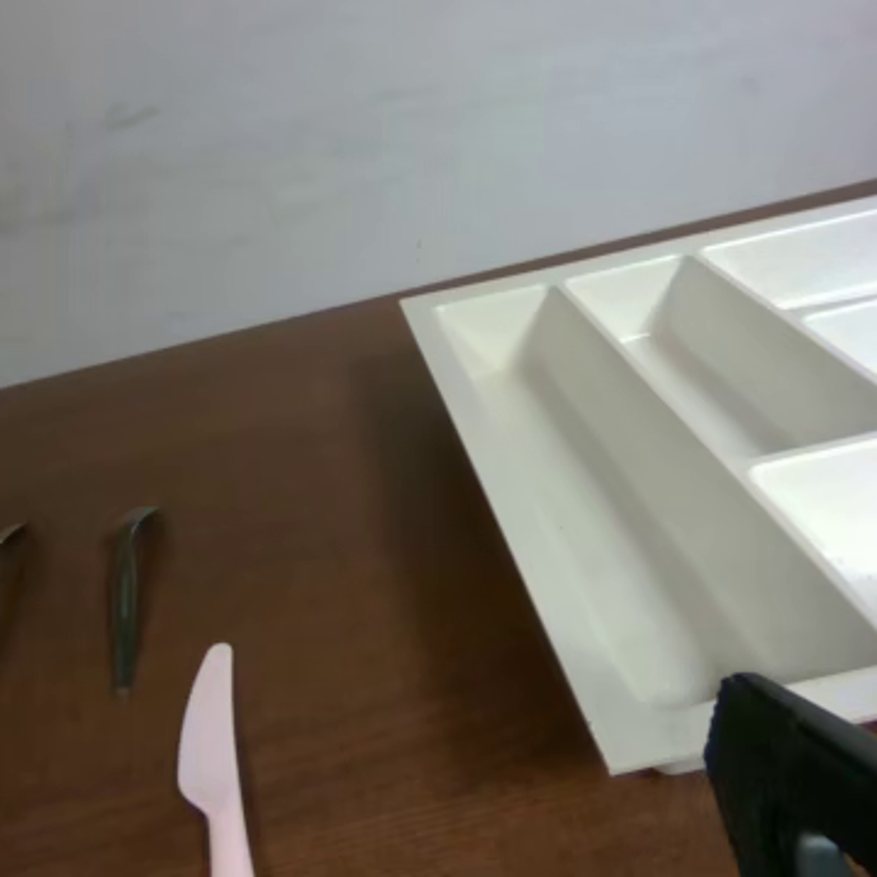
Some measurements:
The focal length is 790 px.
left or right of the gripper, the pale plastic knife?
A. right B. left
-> B.
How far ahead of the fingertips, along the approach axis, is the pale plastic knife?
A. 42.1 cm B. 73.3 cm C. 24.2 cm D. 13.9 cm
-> D.
